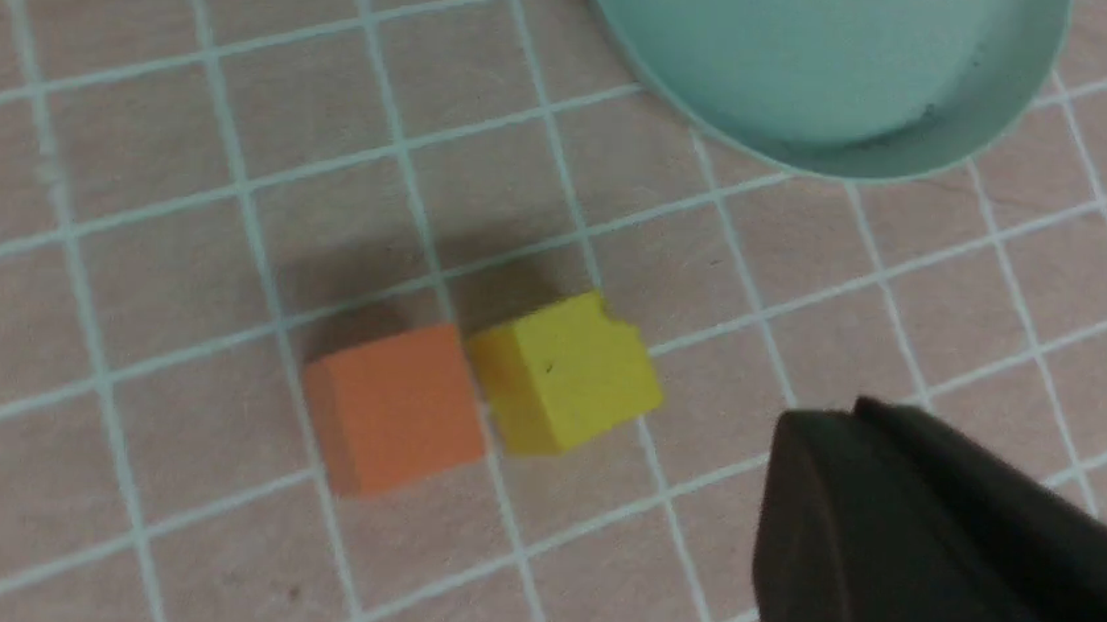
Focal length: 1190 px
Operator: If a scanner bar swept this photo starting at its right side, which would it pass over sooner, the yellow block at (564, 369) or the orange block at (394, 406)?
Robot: the yellow block
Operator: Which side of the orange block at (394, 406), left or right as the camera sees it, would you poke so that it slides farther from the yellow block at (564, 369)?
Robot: right
